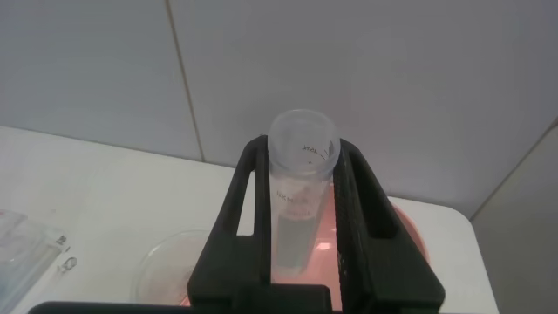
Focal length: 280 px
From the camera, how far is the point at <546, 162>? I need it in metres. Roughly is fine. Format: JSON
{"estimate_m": 0.31}
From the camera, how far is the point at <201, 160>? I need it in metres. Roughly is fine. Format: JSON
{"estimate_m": 0.44}
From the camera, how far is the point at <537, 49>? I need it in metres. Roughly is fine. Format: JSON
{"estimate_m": 0.24}
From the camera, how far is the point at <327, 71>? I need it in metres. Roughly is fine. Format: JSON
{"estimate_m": 0.30}
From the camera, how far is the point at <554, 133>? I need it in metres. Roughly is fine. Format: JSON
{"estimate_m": 0.29}
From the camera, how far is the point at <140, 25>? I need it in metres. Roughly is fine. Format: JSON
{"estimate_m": 0.31}
